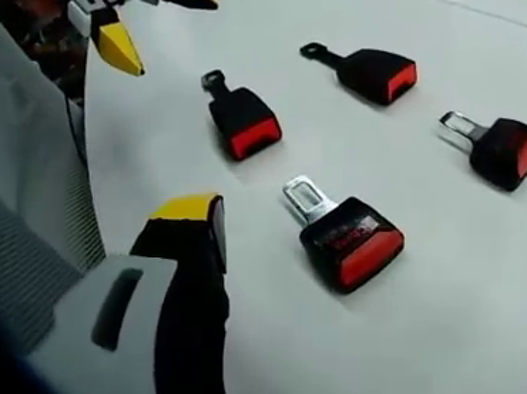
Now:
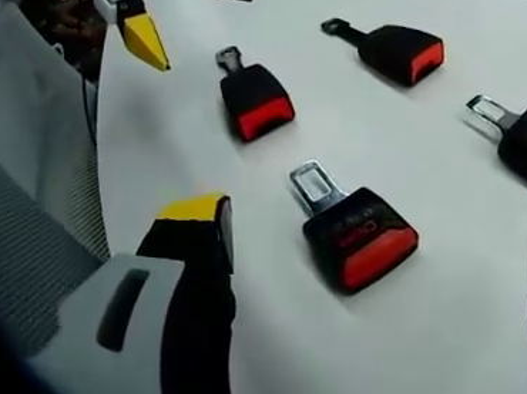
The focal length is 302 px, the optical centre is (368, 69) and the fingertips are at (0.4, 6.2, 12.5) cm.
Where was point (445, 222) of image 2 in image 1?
[426, 226]
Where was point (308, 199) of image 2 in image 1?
[301, 211]
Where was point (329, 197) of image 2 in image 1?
[321, 207]
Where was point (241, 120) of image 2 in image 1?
[233, 140]
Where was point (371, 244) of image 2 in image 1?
[363, 246]
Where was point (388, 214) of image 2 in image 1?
[376, 218]
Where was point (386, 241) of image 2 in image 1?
[376, 242]
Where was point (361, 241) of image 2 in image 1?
[354, 243]
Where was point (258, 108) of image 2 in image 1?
[248, 129]
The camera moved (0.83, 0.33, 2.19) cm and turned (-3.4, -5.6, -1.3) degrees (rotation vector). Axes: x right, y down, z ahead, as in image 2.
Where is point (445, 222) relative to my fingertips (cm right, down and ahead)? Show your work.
Match in image 1: (426, 226)
Lens distortion: too large to triangulate
Depth ≈ 16.1 cm
Right of the camera ≈ 4.6 cm
Down from the camera ≈ 9.3 cm
Offset = (right, down, depth) - fingertips = (4.6, 9.3, 16.1) - (0.4, 6.2, 12.5) = (4.2, 3.1, 3.6) cm
Between the fingers? no
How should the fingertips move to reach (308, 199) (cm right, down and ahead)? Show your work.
Match in image 1: (301, 211)
Lens distortion: too large to triangulate
Depth ≈ 17.5 cm
Right of the camera ≈ -3.8 cm
Down from the camera ≈ 8.3 cm
Offset = (right, down, depth) - fingertips = (-3.8, 8.3, 17.5) - (0.4, 6.2, 12.5) = (-4.2, 2.1, 5.0) cm
Between the fingers? no
